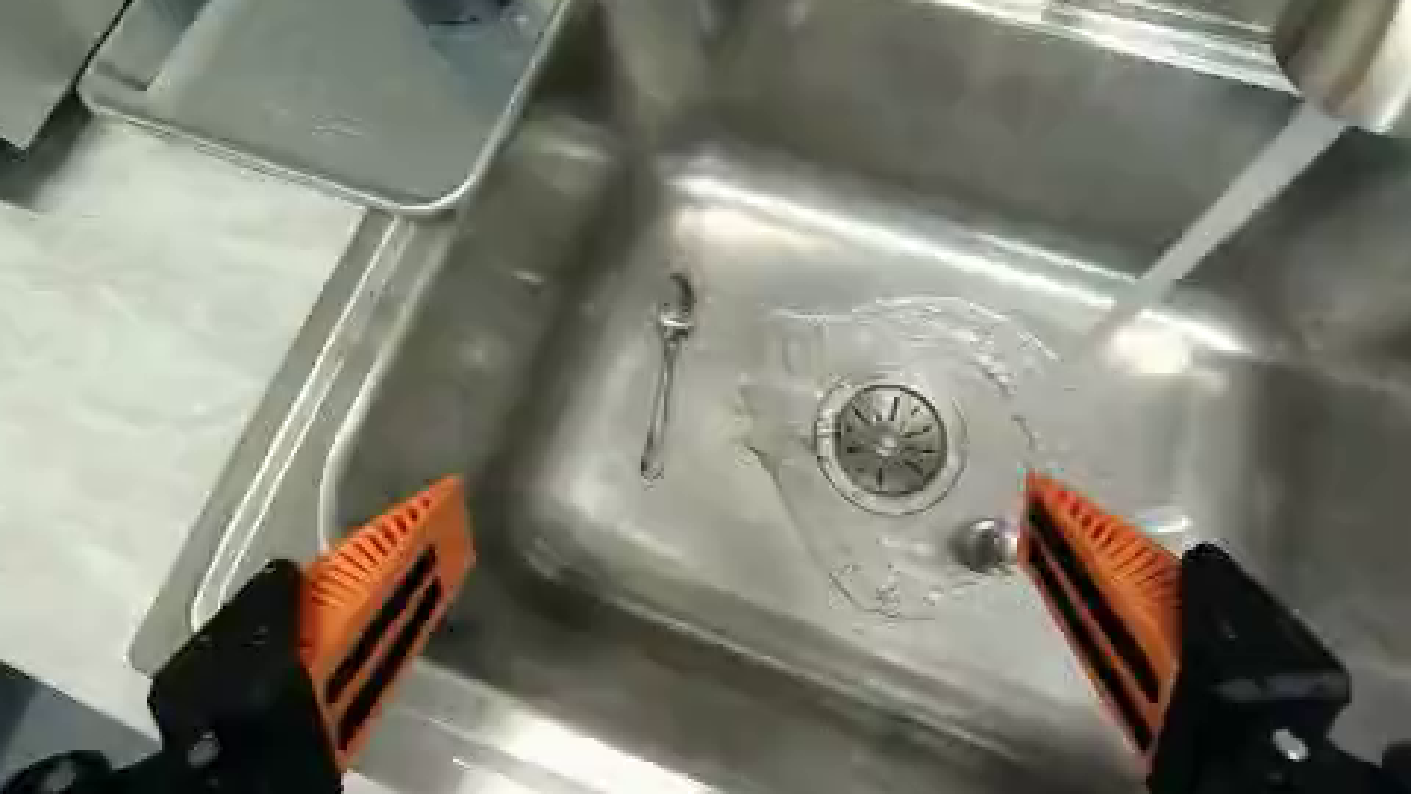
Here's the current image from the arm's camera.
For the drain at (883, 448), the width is 10.3 cm.
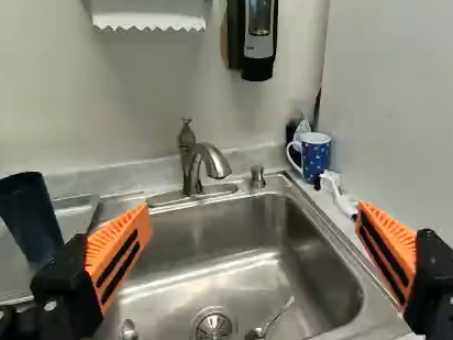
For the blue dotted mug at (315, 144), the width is 14.5 cm.
